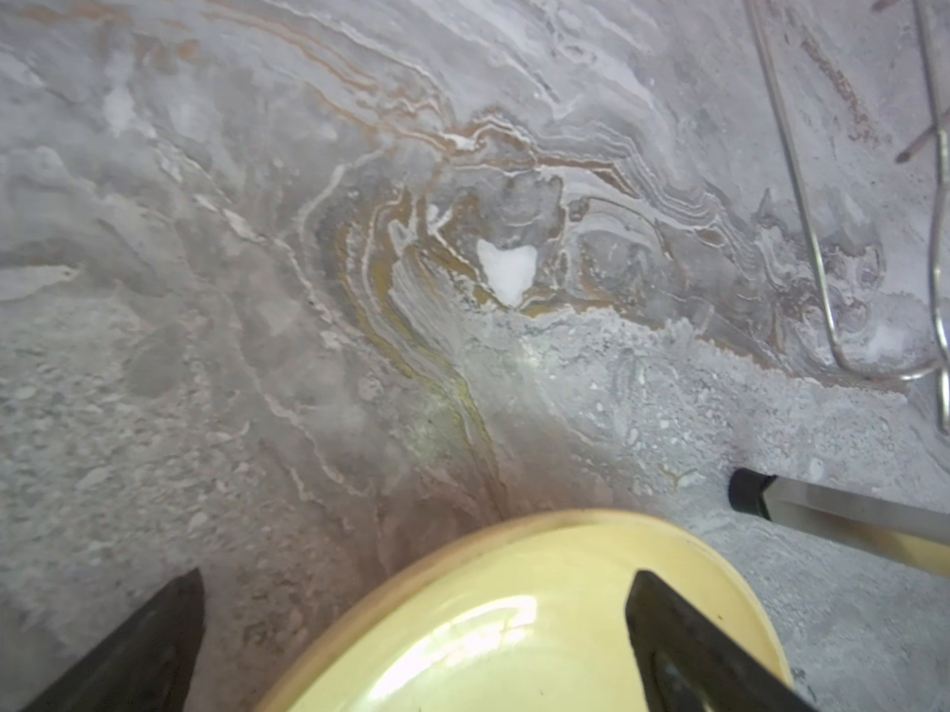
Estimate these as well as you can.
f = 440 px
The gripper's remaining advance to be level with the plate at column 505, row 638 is 1.5 cm.
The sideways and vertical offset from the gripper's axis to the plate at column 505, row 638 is 2.7 cm to the right and 3.8 cm down.
